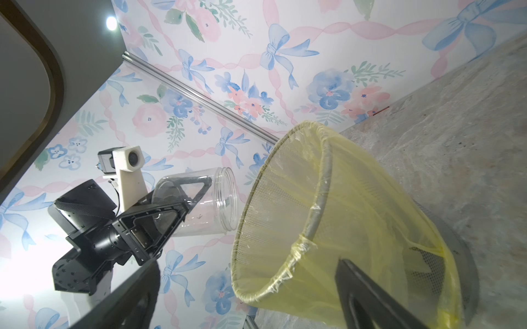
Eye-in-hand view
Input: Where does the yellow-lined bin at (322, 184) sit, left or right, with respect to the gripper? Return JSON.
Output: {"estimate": "right"}
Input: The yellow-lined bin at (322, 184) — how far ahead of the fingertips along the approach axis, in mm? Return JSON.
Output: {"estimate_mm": 92}
